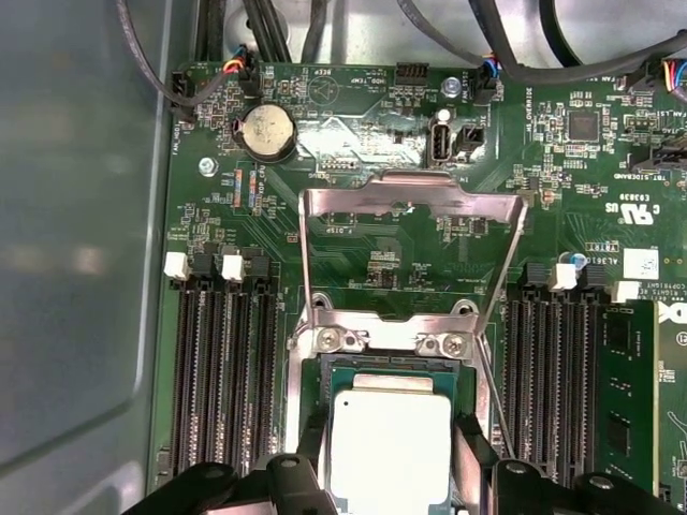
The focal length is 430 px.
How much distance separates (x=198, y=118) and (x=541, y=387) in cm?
16.8

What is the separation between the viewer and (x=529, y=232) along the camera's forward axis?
0.162 metres

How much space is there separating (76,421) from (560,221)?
17.8 centimetres

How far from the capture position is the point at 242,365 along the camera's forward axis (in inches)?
6.31

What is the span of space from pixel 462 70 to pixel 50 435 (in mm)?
183

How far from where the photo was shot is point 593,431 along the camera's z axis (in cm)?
15.2

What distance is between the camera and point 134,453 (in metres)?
0.156

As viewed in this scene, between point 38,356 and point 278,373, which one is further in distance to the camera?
point 278,373

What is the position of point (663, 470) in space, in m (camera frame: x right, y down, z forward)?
(0.120, 0.076, 0.156)

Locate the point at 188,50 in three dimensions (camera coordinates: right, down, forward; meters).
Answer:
(-0.066, -0.092, 0.181)

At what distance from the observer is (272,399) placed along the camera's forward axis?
0.527ft

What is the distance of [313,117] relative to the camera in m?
0.168

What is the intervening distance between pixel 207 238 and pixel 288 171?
0.041m

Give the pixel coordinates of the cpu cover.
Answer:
(413, 197)

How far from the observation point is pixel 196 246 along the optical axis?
167 millimetres

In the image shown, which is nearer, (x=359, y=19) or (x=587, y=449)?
(x=587, y=449)

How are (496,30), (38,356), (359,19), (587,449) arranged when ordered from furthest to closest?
(359,19) → (587,449) → (496,30) → (38,356)

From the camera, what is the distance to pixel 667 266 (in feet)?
0.525

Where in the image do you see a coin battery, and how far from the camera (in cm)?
(265, 131), 16.4 cm
